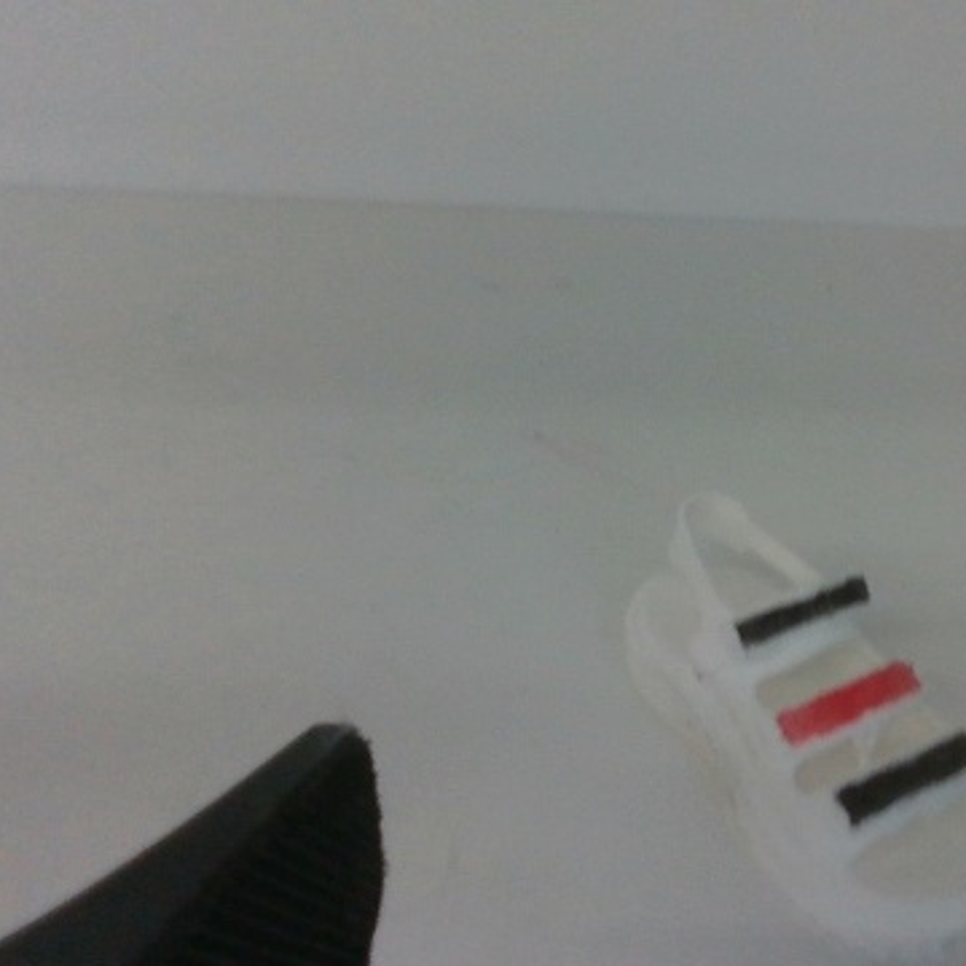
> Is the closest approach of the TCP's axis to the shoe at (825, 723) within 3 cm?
no
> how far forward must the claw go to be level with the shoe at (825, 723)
About 14.6 cm.
